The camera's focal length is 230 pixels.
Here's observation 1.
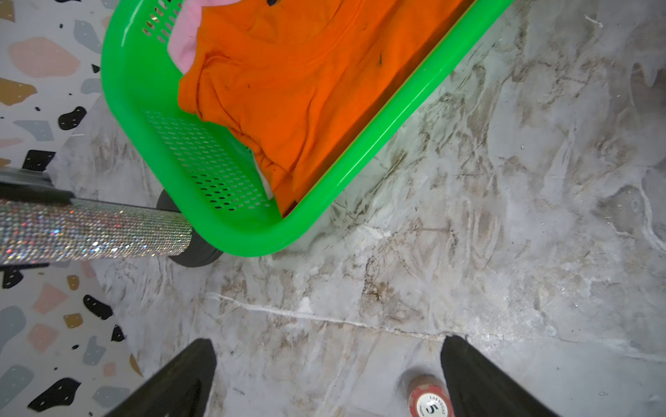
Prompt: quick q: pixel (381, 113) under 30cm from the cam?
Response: yes

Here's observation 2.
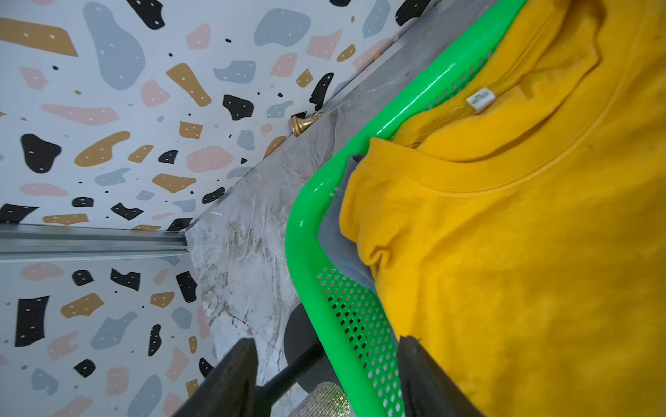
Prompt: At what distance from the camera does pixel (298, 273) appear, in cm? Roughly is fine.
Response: 22cm

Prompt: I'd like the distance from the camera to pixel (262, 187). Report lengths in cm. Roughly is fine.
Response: 37cm

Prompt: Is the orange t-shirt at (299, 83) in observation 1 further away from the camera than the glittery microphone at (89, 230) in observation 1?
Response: yes

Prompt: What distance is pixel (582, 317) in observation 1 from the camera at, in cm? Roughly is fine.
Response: 19cm

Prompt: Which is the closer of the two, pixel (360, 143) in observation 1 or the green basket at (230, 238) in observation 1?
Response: pixel (360, 143) in observation 1

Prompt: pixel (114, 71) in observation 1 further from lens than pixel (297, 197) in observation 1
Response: yes

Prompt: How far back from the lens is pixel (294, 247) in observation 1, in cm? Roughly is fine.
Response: 26cm

